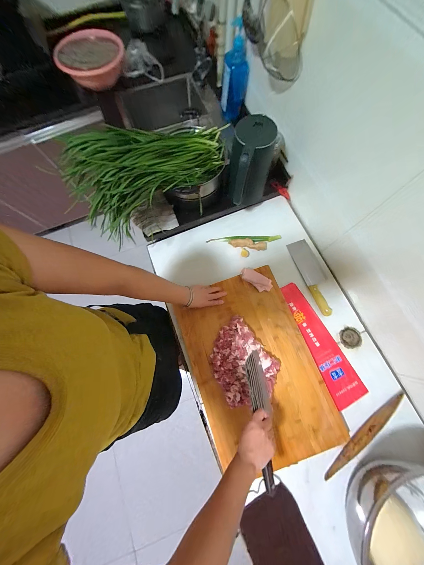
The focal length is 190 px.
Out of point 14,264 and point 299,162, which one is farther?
point 299,162

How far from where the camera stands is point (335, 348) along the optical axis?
2.020 ft

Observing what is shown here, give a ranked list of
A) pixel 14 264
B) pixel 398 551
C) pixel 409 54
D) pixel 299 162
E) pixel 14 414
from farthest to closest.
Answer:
1. pixel 299 162
2. pixel 409 54
3. pixel 398 551
4. pixel 14 264
5. pixel 14 414

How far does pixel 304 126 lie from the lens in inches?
29.91

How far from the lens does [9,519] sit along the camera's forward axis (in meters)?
0.149

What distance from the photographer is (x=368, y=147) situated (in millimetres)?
781

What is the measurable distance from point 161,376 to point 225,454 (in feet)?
0.952

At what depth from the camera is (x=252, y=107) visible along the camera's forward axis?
0.777 meters

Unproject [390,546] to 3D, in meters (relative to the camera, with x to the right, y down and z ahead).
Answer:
(0.438, 0.650, 0.456)

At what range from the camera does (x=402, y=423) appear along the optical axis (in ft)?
1.845

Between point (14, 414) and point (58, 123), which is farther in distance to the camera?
point (58, 123)

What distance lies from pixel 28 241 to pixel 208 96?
109.7cm

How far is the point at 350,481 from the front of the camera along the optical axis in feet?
1.670

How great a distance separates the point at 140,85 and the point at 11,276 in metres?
1.129

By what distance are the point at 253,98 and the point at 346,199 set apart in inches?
25.42

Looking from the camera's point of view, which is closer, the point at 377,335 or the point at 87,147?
the point at 87,147

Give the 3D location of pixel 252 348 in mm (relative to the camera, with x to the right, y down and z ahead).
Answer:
(126, 205, 576)

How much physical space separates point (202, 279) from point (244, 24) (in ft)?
2.673

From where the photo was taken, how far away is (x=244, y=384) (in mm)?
558

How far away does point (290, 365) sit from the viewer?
23.34 inches

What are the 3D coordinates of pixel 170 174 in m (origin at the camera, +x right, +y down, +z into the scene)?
(-0.117, -0.307, 0.535)

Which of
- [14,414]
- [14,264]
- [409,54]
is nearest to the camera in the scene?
[14,414]

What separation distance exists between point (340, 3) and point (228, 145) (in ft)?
1.172
